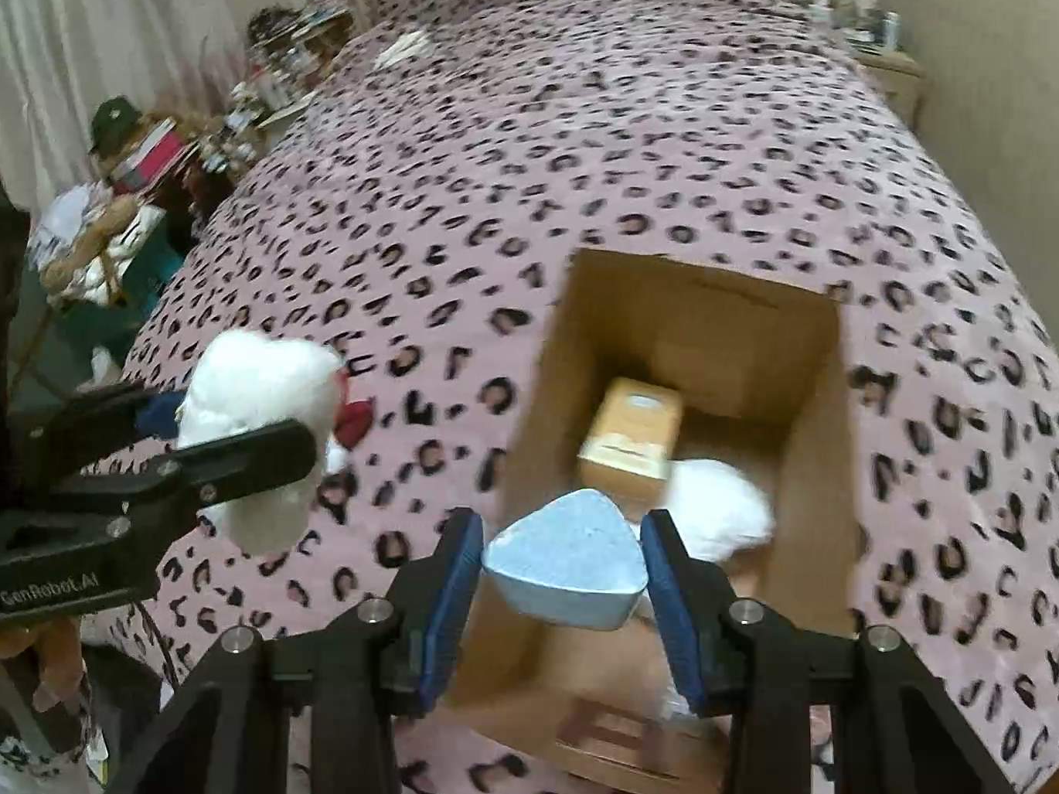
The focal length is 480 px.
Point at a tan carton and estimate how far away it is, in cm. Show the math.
Position in the image: (635, 440)
Edges: (585, 438), (671, 460)
Span in the image = sqrt((671 - 585)**2 + (460 - 438)**2) = 89 px
Actual span ~ 5.2 cm
Depth = focal length * actual span / span in the image = 480 * 5.2 / 89 = 28.0 cm
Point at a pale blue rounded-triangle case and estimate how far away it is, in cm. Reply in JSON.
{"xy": [565, 571], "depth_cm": 10.9}
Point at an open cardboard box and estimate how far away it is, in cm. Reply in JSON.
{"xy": [816, 355], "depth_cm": 22.9}
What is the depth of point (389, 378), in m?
0.43
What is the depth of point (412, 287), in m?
0.50
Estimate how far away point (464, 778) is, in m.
0.25
